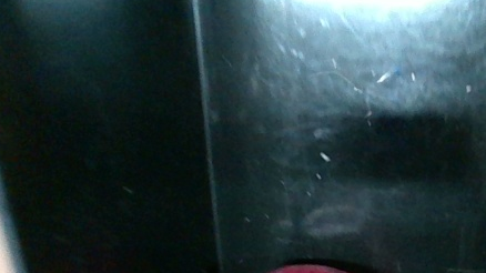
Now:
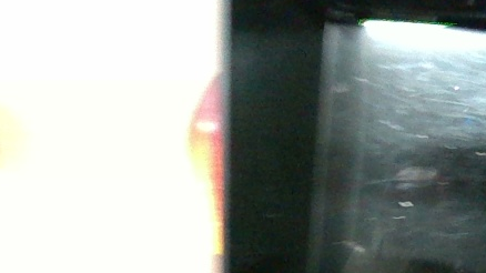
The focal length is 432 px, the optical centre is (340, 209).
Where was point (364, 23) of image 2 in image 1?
out of view
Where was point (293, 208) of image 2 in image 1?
[167, 180]
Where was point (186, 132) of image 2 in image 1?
hidden
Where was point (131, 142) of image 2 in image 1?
out of view
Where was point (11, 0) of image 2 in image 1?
out of view
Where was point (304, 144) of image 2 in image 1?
[169, 90]
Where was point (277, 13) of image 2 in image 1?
out of view
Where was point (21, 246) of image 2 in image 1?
out of view
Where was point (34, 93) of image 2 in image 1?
out of view
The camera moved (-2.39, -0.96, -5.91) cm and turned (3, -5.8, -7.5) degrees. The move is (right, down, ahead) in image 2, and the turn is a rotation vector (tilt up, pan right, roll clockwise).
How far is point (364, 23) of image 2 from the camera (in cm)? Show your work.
Match in image 1: out of view, so can't triangulate
Estimated depth ≈ 23.0 cm
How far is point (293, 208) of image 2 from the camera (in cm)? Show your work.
Match in image 1: (167, 180)
Lens distortion: small
Without the rotation = (167, 180) rotated by (-3, 5.8, 7.5) degrees = (220, 185)
Shift in x = 220 - 293 = -73 px
Pixels from centre = 220 - 340 = -120 px
Depth = (focal length · move right - pixels from centre · move ahead) / shift = (432 · (-2.39) - (-120) · (-5.91)) / (-73) = (-1032.48 - 709.2) / (-73) = -1741.68 / (-73) = 23.9 cm
